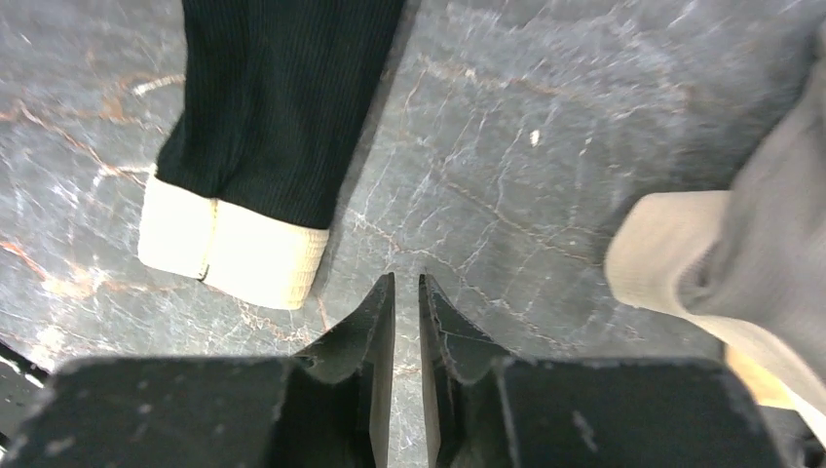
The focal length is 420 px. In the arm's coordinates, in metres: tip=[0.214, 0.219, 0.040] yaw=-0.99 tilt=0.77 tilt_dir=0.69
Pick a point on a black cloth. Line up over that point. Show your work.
Black cloth: pixel (284, 56)
Where the gripper would land: (415, 266)
Offset right in the image ~ -0.043 m
Offset up in the image ~ 0.080 m
Image right, in the arm's axes = (cos(yaw), sin(yaw)) = (cos(-0.99), sin(-0.99)) = (0.549, -0.836)
Image up, in the arm's axes = (-sin(yaw), cos(yaw)) = (0.836, 0.549)
Move = offset right * image right + offset up * image up = -0.043 * (0.549, -0.836) + 0.080 * (0.836, 0.549) = (0.043, 0.080) m
Target = tip + move = (0.214, 0.219) + (0.043, 0.080) = (0.257, 0.299) m
Distance to move = sqrt(0.043**2 + 0.080**2) = 0.091 m
Lined up already (within 0.02 m)? 0.091 >= 0.02, so no
